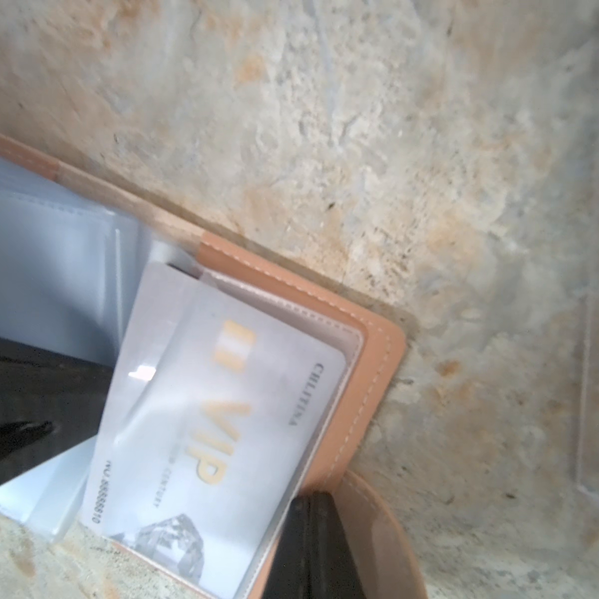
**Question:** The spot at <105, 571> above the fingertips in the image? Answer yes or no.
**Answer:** no

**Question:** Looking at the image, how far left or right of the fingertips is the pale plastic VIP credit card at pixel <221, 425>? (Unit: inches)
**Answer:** 1.1in left

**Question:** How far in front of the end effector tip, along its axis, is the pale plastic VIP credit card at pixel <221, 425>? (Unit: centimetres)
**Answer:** approx. 1.0cm

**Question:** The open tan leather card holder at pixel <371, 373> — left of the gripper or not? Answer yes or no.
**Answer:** no

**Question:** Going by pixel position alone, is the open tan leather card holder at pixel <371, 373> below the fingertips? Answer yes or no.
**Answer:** no

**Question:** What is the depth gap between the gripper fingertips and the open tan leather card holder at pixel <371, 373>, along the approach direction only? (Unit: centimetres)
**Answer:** approx. 1.1cm

